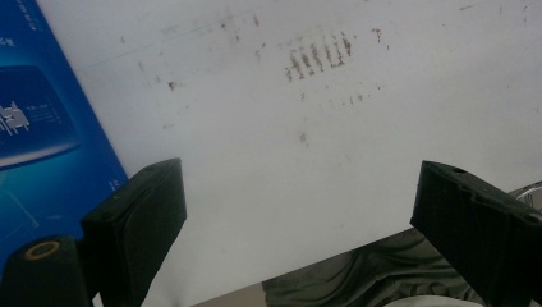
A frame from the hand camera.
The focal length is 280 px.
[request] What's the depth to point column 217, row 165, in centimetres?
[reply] The camera is 30cm from point column 217, row 165.
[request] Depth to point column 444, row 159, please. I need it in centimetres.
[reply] Estimated at 33cm.
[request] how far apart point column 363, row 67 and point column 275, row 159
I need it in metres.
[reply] About 0.13m, straight-line.
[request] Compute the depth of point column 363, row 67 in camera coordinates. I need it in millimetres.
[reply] 290mm or so.
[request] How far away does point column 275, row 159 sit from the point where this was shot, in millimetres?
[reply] It's about 307mm away.
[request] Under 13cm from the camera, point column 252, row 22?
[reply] No.
